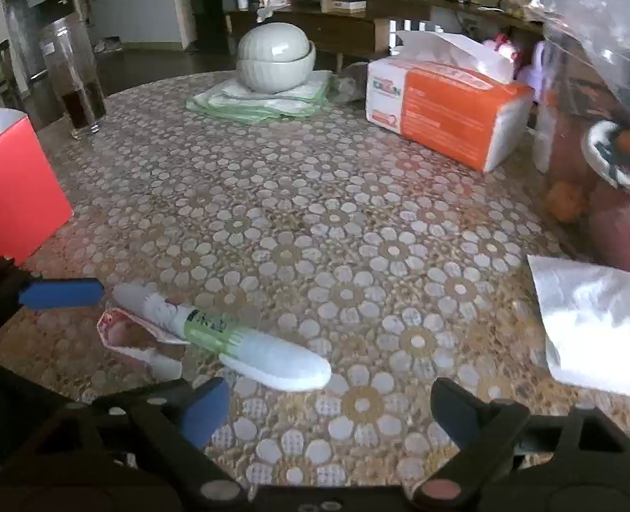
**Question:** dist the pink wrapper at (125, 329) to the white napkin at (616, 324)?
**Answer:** Estimated: 27.0 cm.

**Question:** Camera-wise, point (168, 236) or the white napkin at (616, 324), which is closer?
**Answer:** The white napkin at (616, 324) is the nearer one.

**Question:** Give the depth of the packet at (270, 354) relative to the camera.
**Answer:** Around 16.6 cm.

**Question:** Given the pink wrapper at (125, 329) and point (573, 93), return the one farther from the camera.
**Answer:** The farther one is point (573, 93).

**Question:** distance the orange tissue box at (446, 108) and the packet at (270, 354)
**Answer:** That's roughly 23.4 cm.

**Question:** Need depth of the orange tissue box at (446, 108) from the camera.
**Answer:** Estimated at 27.4 cm.

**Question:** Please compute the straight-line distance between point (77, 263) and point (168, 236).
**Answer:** About 8.0 cm.

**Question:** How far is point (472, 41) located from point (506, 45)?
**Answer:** Around 127.0 cm.

